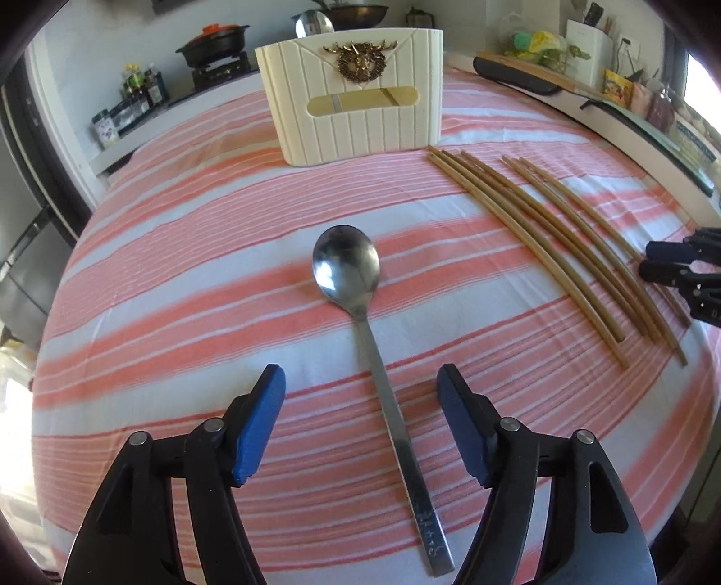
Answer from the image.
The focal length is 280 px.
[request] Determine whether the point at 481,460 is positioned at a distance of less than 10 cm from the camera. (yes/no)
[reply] Yes
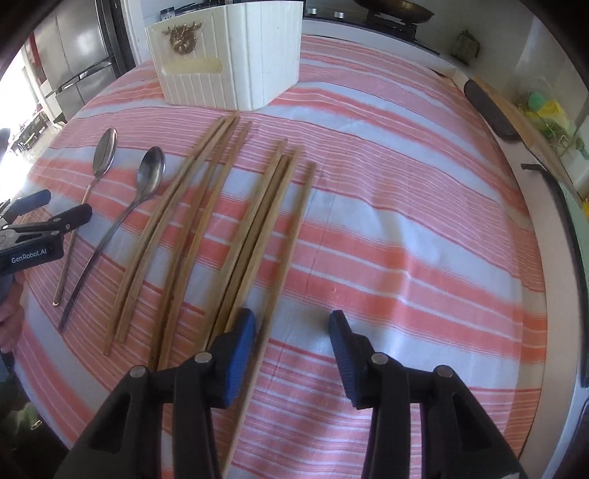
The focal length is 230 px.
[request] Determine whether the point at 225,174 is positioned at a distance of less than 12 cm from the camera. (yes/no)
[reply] No
